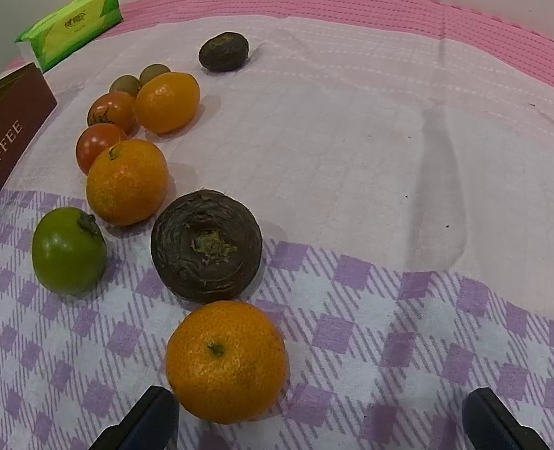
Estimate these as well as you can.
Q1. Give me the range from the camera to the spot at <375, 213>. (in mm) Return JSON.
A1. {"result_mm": 141}

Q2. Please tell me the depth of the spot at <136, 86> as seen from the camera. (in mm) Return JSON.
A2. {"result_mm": 211}

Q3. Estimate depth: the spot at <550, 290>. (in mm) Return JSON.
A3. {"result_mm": 110}

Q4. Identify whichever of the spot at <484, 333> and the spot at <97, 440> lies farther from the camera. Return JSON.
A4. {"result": "spot at <484, 333>"}

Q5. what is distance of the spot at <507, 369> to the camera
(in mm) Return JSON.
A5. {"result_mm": 94}

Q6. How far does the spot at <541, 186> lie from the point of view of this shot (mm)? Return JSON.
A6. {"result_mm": 143}

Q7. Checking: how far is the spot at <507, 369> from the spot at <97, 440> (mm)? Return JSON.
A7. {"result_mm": 135}

